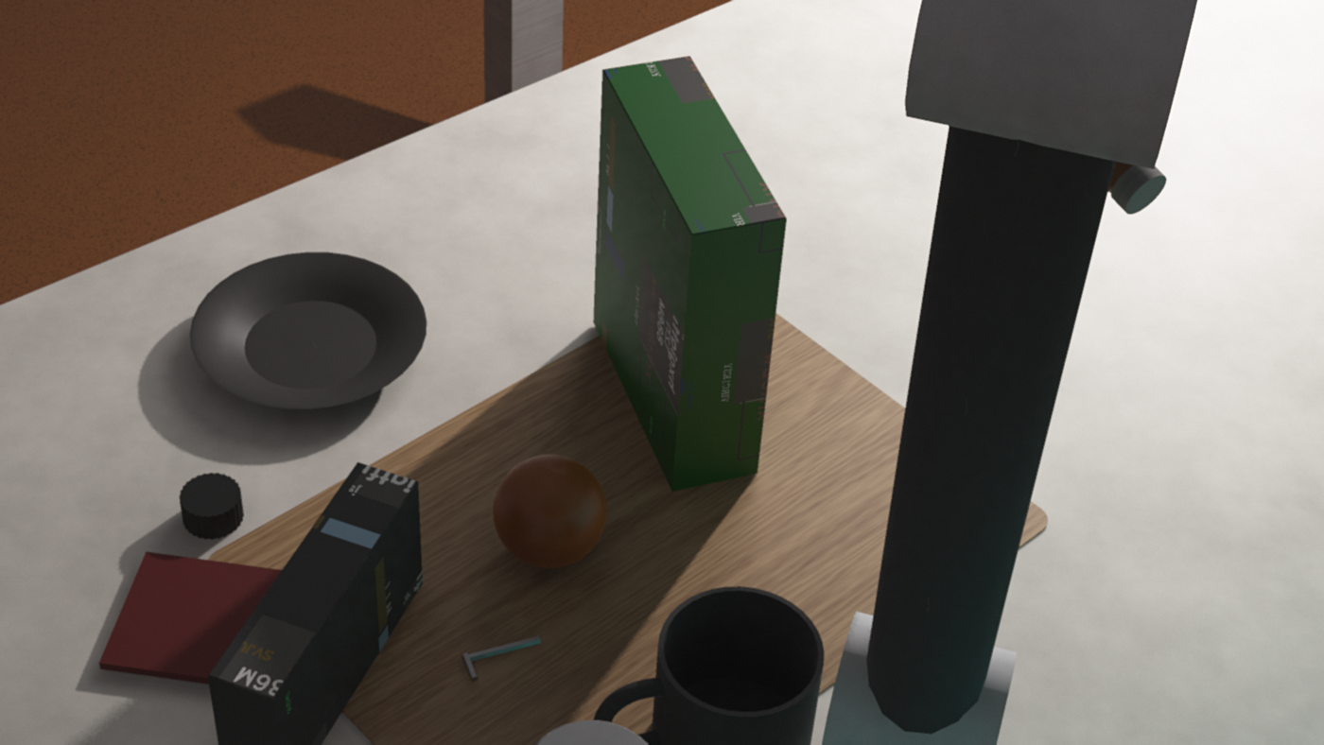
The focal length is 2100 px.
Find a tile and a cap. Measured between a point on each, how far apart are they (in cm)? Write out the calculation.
Tile: pixel (182, 615), depth ≈ 119.6 cm
Cap: pixel (211, 506), depth ≈ 124.1 cm
Gap in the image plane ≈ 6.0 cm
Depth gap = 124.1 − 119.6 = 4.5 cm
Straight-line distance = √(gap in the image plane² + depth gap²) = √(6.0² + 4.5²) = 7.5 cm
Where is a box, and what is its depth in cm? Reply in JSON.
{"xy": [322, 616], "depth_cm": 109.5}
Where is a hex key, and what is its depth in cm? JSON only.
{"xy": [494, 652], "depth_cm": 119.0}
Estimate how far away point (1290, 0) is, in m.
1.738
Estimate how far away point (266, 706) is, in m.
1.062
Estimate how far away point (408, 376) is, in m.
1.359
